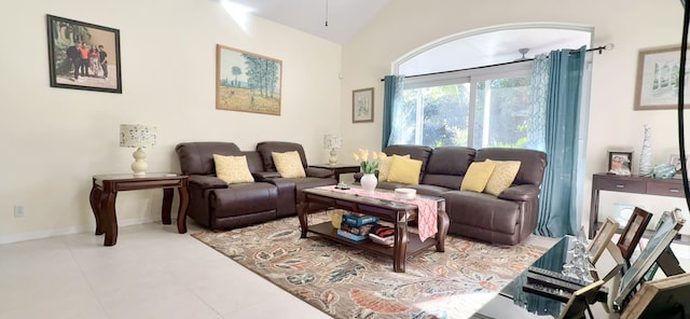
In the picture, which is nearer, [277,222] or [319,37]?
[277,222]

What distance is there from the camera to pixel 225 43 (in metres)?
4.43

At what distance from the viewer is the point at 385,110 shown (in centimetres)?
520

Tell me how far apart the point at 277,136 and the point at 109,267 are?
3.01m

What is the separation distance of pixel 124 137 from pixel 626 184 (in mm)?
4889

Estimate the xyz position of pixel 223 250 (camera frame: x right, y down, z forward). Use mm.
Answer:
(-1105, 830, 2939)

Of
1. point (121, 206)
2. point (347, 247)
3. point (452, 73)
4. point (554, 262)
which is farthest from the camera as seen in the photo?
point (452, 73)

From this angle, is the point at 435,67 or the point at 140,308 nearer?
the point at 140,308

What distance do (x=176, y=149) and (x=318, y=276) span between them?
2.67 metres

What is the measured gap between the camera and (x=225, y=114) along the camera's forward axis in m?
4.51

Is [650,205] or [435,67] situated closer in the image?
[650,205]

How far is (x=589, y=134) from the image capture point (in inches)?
142

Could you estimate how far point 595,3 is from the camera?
138 inches

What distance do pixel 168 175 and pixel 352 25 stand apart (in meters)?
3.83

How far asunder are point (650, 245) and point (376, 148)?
4444 mm

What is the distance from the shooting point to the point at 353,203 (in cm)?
283

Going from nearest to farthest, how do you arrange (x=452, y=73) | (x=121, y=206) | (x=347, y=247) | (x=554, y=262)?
(x=554, y=262) → (x=347, y=247) → (x=121, y=206) → (x=452, y=73)

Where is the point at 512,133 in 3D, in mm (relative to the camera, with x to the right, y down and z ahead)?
(2212, -348, 4258)

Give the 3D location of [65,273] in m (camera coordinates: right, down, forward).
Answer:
(-2.07, 0.84, 2.39)

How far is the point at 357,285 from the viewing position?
7.57ft

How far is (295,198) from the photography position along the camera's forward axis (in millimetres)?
4195

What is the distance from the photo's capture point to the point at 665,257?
1.13m

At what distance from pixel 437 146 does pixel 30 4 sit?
16.4 ft
